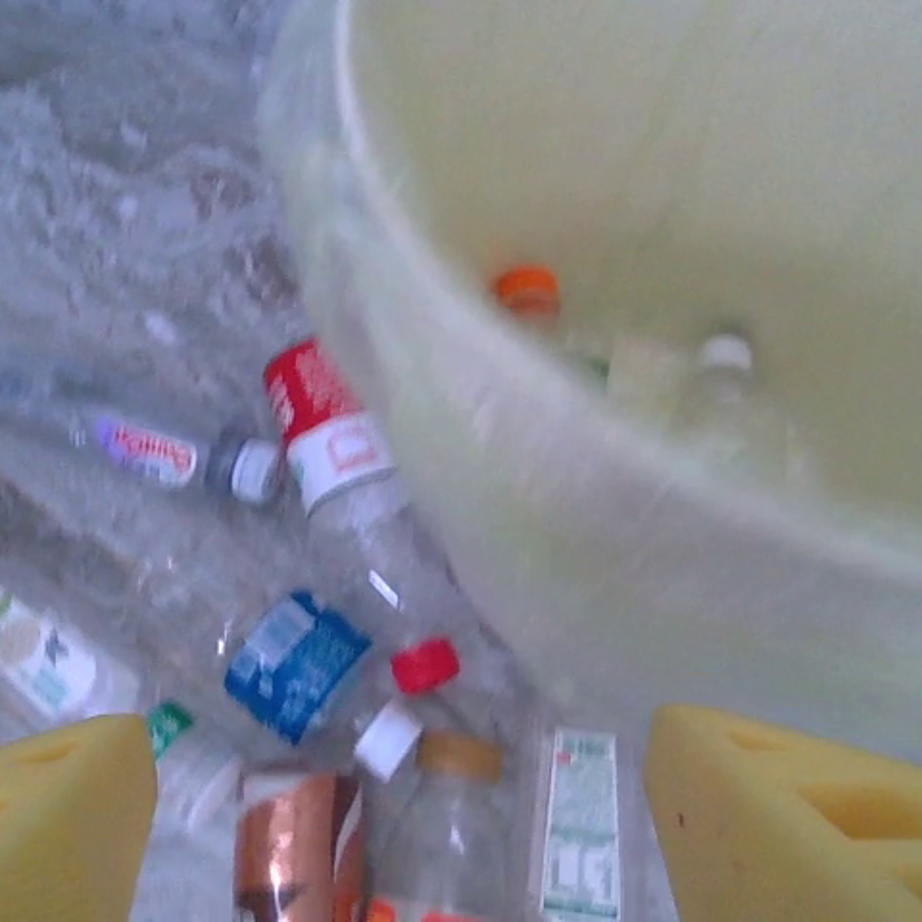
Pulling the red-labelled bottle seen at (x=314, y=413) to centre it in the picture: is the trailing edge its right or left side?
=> Left
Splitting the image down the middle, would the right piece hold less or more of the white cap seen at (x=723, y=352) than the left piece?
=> More
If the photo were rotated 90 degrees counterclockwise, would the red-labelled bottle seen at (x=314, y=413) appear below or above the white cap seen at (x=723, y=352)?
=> Below
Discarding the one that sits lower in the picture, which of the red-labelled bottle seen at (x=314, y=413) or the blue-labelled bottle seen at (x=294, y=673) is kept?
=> The red-labelled bottle
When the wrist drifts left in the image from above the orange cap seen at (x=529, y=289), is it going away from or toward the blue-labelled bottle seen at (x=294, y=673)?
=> Toward
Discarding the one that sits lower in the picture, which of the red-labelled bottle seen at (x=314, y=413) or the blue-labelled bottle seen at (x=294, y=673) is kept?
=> The red-labelled bottle
